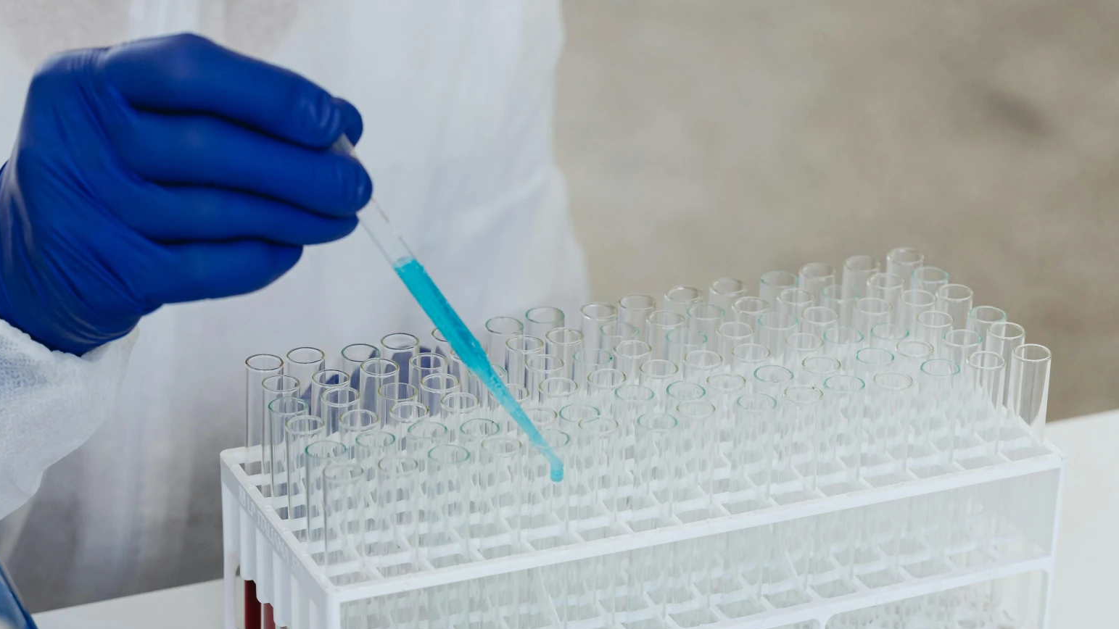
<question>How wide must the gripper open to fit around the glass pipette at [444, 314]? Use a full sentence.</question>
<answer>A gripper closing on the glass pipette at [444, 314] needs an opening of about 0.9 cm.</answer>
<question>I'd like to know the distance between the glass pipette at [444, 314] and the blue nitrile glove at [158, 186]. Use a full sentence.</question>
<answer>From the glass pipette at [444, 314] to the blue nitrile glove at [158, 186] it is 12.1 cm.</answer>
